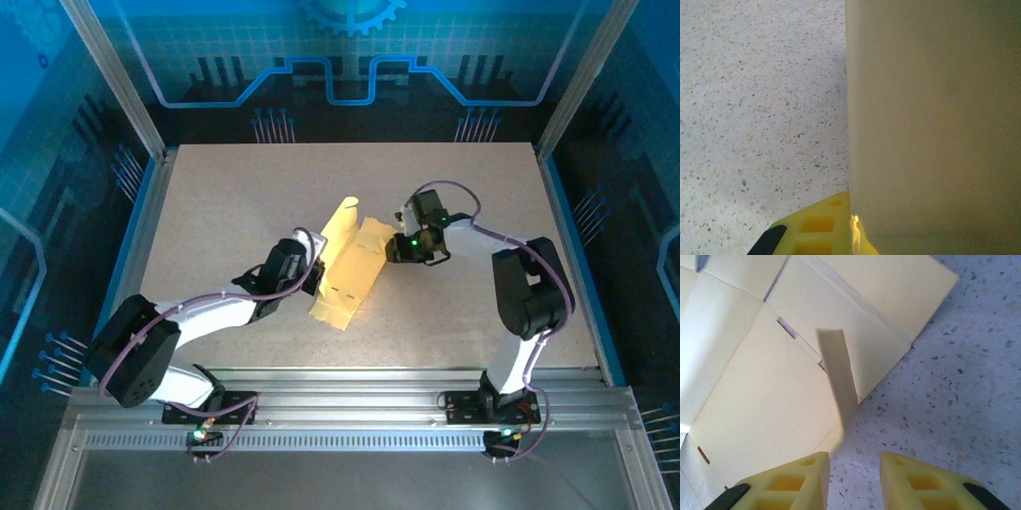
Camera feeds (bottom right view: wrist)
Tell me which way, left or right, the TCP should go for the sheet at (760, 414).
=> Left.
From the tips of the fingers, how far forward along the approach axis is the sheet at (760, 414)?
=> Approximately 6.6cm.
